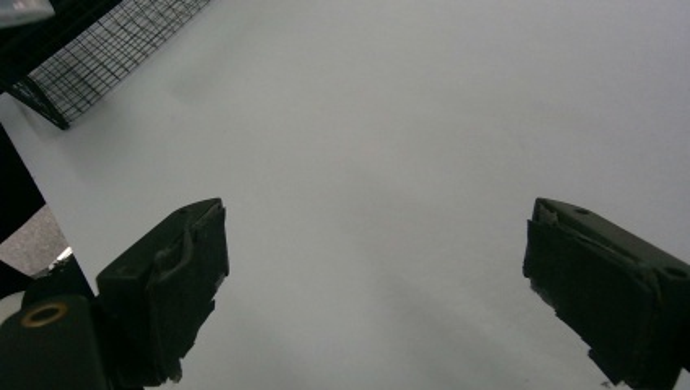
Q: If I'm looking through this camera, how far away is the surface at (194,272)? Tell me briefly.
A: Approximately 2.9 inches.
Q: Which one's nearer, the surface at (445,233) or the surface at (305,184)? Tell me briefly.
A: The surface at (445,233) is in front.
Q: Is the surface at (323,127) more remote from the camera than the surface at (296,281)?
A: Yep
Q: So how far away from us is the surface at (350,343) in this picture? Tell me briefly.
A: The depth is 7.1 inches.
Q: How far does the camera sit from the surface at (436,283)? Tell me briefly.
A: I'd say 7.2 inches.
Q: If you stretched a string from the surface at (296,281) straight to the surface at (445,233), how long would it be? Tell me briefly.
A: About 3.5 inches.
